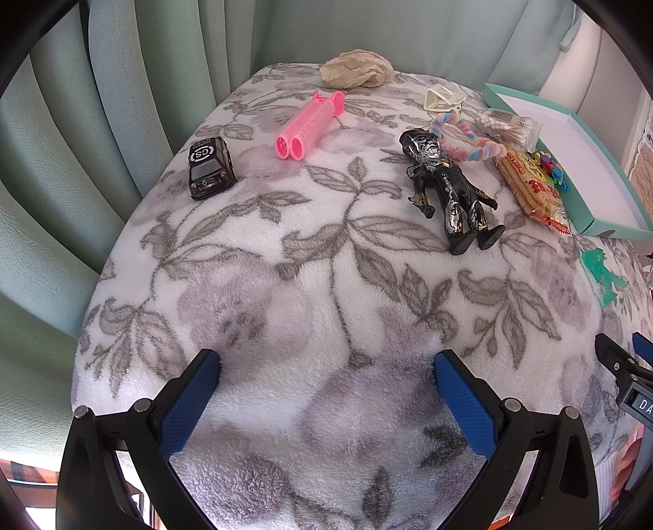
How far is pixel column 337, row 73 from me, looking through this camera?
=> 24.3 centimetres
which is nearer, pixel column 423, row 94 or pixel column 302, row 278
=> pixel column 302, row 278
Depth estimate for pixel column 367, row 144, please.
=> 18.3 centimetres
Find the distance between pixel column 369, row 433 and the camera.
=> 8.8 centimetres
What's the range from the camera to pixel column 369, row 450?
=> 8.5 centimetres
